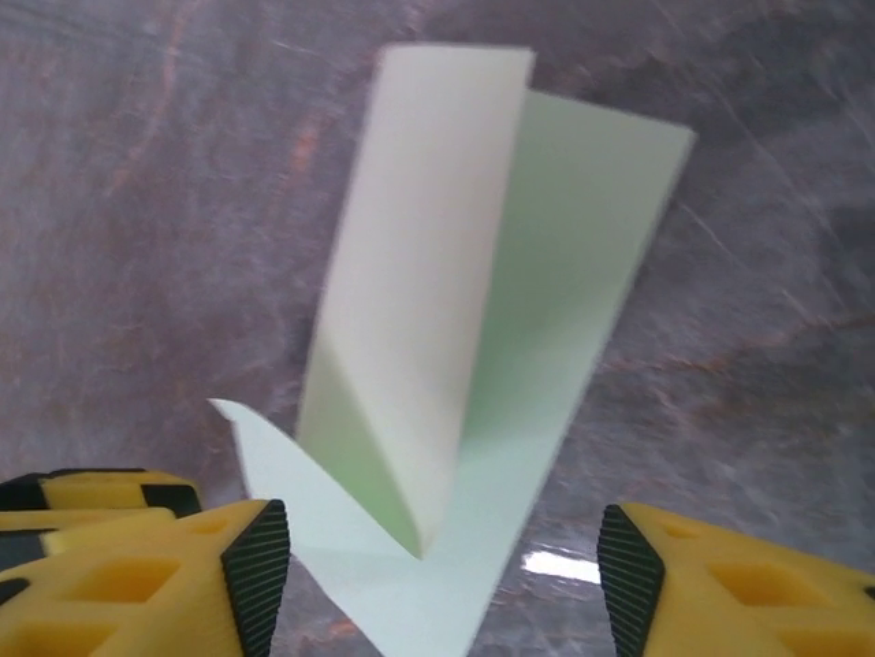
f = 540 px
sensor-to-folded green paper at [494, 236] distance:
0.146 meters.
